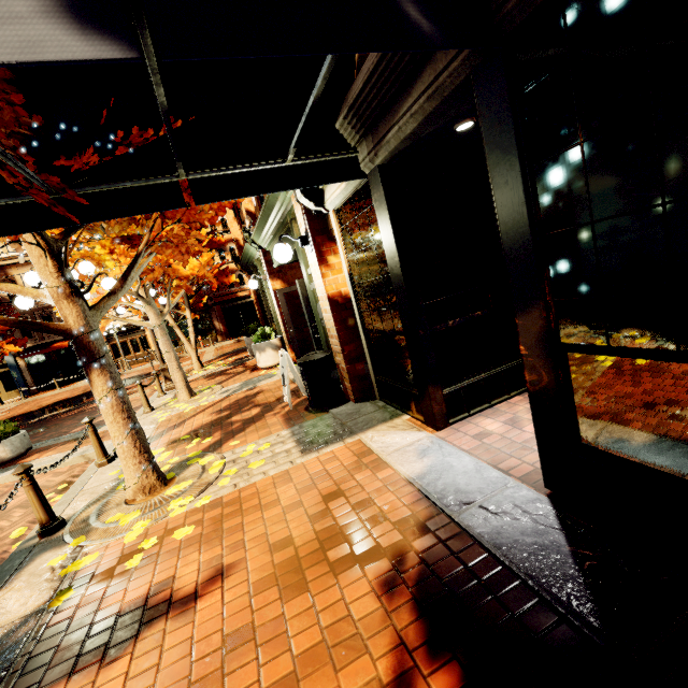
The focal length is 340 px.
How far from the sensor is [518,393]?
440 centimetres

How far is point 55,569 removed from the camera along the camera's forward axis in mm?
3297

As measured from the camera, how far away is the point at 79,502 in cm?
466

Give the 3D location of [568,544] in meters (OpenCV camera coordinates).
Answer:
(1.40, 1.25, 2.15)

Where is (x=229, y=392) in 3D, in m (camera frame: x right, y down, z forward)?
(-2.96, 1.27, 8.91)

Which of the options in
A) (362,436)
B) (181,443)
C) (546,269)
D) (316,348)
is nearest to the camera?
(546,269)

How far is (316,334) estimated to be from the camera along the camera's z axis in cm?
758

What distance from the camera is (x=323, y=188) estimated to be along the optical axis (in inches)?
193

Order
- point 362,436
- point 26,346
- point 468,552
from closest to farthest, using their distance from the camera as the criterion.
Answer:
point 468,552, point 362,436, point 26,346

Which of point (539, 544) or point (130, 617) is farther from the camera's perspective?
point (130, 617)

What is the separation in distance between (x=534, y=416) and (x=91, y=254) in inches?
356

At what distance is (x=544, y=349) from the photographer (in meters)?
2.31

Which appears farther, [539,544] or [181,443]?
[181,443]

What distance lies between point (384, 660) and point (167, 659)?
1.37 m

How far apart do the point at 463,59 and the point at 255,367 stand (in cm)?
1088

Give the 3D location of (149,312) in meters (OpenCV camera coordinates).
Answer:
(-5.07, -0.83, 8.98)

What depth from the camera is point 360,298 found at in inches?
201

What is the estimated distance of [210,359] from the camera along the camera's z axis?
18828mm

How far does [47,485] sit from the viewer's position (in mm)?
6062

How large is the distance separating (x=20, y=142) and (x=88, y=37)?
1.62 meters

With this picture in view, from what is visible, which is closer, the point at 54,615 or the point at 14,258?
the point at 54,615

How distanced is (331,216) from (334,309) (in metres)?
1.37

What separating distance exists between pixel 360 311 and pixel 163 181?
9.82 feet
